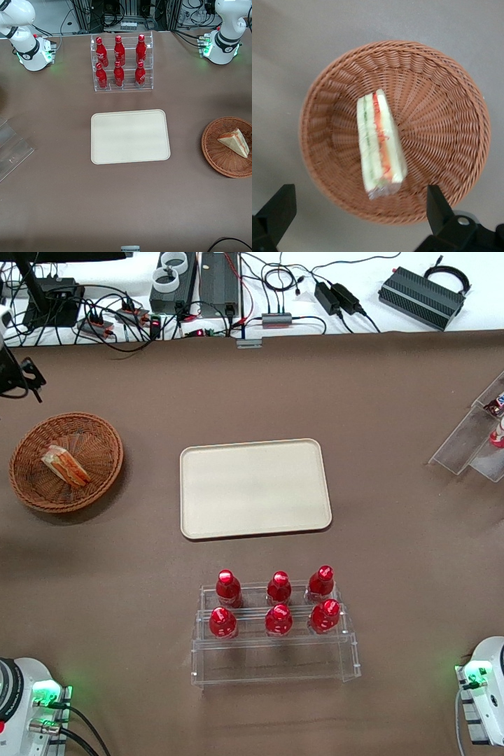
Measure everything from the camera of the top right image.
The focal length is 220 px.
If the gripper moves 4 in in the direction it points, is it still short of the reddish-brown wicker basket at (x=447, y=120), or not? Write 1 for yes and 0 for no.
1
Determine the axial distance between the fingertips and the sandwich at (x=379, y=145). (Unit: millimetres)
The forward distance from the fingertips along the approach axis to the sandwich at (x=379, y=145) is 137 mm.
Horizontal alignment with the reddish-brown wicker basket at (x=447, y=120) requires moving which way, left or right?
Measured against the claw, the reddish-brown wicker basket at (x=447, y=120) lies right.
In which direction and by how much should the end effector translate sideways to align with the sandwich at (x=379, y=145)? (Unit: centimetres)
Relative to the jaws, the side-to-side position of the sandwich at (x=379, y=145) is 1.3 cm to the right.
